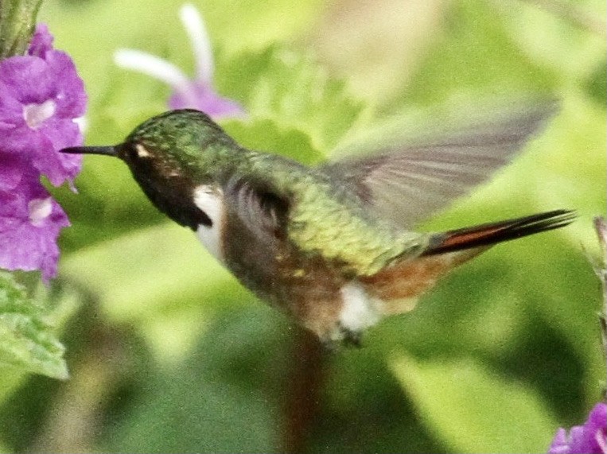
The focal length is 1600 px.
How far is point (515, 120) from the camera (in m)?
0.222
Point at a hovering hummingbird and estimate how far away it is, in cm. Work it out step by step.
Position in the image: (328, 211)
Edge pixels: (66, 152), (567, 223)
Span in the image = sqrt((567 - 66)^2 + (223 - 152)^2) = 506 px
Actual span: about 7.2 cm
Depth = focal length * actual span / span in the image = 1600 * 7.2 / 506 = 22.8 cm
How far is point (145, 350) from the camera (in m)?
0.317
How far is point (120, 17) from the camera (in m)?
0.337
